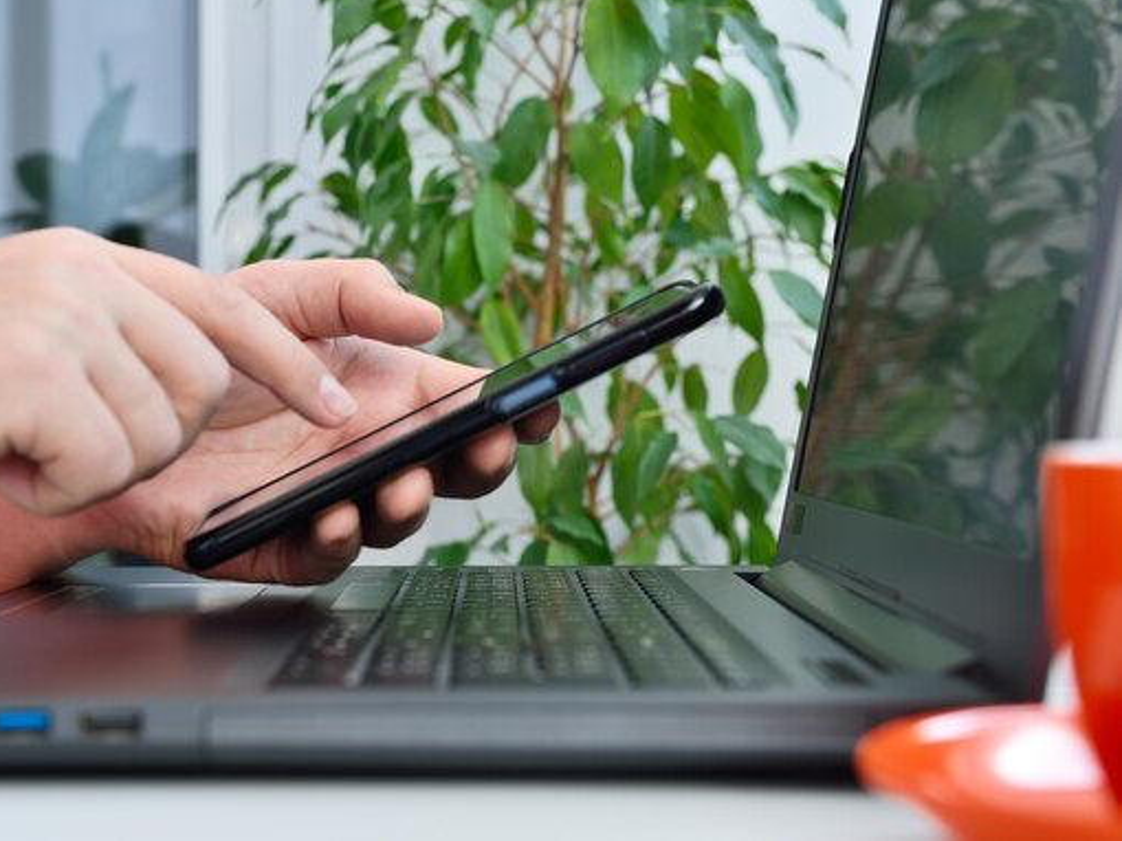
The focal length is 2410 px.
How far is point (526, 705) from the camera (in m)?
0.450
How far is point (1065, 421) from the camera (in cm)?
48.0
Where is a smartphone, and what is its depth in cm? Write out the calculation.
Location: (449, 419)
Endpoints: (185, 555), (718, 291)
Span in the image = √((718 - 185)² + (555 - 291)²) = 595 px
Real span ≈ 14.6 cm
Distance = focal length · real span / span in the image = 2410 · 14.6 / 595 = 59.1 cm
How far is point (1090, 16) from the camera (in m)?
0.514
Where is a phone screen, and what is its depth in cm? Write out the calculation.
Location: (447, 406)
Endpoints: (196, 533), (694, 287)
Span in the image = √((694 - 196)² + (533 - 287)²) = 555 px
Real span ≈ 15.1 cm
Distance = focal length · real span / span in the image = 2410 · 15.1 / 555 = 65.6 cm
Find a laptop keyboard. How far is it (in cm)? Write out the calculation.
Location: (526, 635)
Endpoints: (311, 635), (773, 665)
Span in the image = √((773 - 311)² + (665 - 635)²) = 463 px
Real span ≈ 10.2 cm
Distance = focal length · real span / span in the image = 2410 · 10.2 / 463 = 53.1 cm
